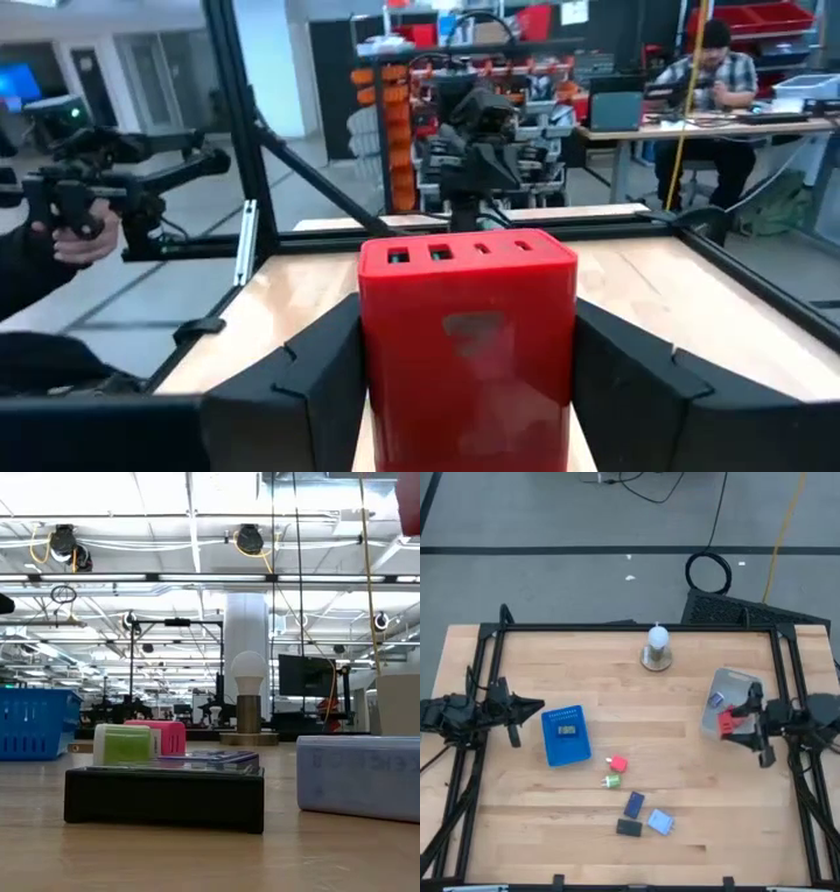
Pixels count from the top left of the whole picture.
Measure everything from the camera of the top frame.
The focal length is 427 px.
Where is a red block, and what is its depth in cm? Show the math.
Location: (468, 333)
Edges: (365, 350), (571, 350)
Size in the image = 571 - 365 = 206 px
Actual size: about 4.4 cm
Distance = focal length * actual size / size in the image = 427 * 4.4 / 206 = 9.1 cm
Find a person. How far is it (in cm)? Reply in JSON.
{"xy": [60, 249], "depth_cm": 58.6}
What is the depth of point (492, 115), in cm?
57.4
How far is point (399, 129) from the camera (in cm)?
248.0
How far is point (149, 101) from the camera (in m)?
4.584
